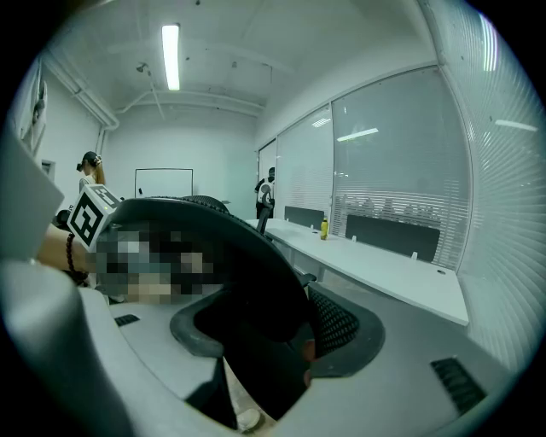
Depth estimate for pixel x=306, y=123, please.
1.59 m.
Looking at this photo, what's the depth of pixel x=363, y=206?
1.07 m.
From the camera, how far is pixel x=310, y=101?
1.47 m.
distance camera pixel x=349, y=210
1.20 m.
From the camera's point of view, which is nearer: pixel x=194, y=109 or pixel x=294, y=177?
Pixel x=294, y=177.
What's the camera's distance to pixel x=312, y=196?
1.62 m.
